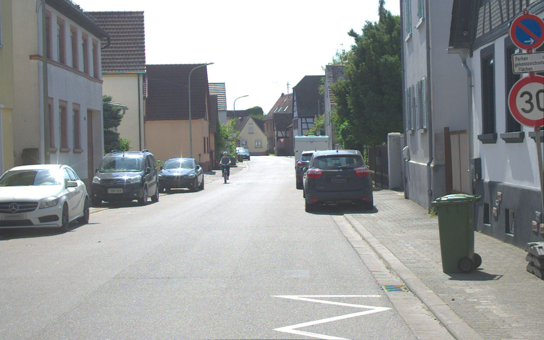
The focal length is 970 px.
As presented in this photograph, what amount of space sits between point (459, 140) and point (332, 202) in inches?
207

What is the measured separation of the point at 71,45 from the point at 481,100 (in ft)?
62.8

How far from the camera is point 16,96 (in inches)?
1006

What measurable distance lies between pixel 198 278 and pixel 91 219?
38.4ft

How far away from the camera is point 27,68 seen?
29.5 meters

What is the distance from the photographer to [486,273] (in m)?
11.8

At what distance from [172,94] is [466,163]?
60880 mm

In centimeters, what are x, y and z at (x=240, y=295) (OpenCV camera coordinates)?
(-33, 140, 1061)

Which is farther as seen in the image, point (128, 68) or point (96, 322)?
point (128, 68)

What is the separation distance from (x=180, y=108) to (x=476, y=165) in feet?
207

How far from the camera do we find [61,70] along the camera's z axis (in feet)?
103

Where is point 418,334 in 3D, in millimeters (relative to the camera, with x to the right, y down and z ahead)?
(1257, 1411, 8208)

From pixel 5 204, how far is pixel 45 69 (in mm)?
10376

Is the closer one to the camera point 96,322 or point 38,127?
point 96,322

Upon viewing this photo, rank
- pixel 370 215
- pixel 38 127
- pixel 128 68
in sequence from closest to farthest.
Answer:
pixel 370 215, pixel 38 127, pixel 128 68

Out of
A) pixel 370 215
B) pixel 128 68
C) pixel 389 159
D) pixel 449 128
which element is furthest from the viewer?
pixel 128 68

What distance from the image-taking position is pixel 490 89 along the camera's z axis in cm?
1658

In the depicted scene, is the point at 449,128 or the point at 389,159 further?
the point at 389,159

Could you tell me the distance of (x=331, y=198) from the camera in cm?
2493

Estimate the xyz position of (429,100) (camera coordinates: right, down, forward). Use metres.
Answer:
(3.97, -1.63, 24.13)

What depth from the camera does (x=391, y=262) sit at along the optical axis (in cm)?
1354

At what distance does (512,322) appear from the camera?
8.44 meters

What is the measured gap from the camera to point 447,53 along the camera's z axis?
21.6 meters
